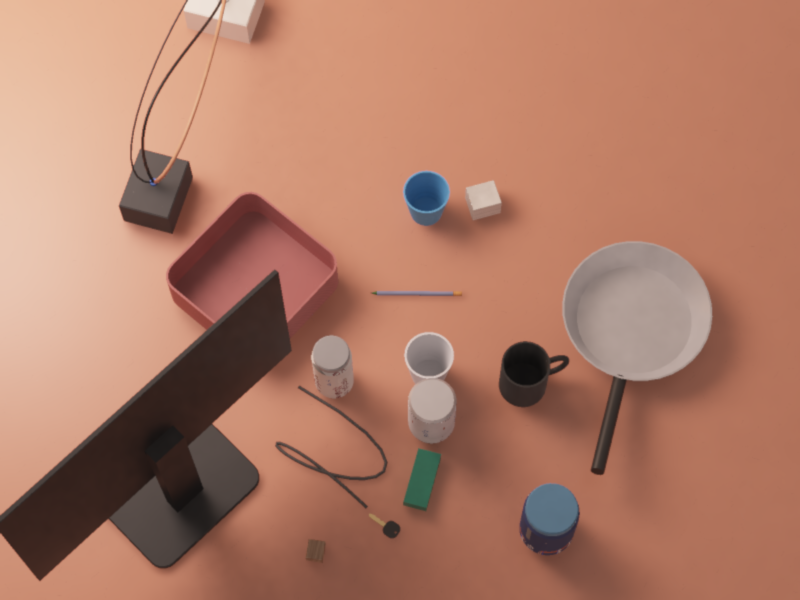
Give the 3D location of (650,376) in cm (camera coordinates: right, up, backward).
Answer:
(39.7, -12.1, -294.1)

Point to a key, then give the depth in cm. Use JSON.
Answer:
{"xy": [387, 527], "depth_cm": 288.4}

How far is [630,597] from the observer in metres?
2.85

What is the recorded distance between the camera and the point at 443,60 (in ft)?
10.47

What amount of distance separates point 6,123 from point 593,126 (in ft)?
3.27

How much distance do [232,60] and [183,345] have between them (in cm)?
52.6

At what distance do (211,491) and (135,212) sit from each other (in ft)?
1.58

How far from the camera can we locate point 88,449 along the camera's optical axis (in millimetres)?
2472

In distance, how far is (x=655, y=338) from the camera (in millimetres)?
2997

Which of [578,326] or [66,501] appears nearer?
[66,501]

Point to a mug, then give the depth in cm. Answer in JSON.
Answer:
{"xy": [527, 373], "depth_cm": 297.6}

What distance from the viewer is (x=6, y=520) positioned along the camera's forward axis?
2429 mm

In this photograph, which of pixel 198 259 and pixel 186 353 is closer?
pixel 186 353

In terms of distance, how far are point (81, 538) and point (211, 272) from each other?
0.54m

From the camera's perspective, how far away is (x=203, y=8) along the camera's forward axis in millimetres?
3159

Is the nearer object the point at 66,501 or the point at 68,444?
the point at 66,501

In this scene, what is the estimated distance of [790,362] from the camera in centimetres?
298.6

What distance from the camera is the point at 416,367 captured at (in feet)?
9.78

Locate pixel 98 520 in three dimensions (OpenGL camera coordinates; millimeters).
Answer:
(-440, -322, -2711)
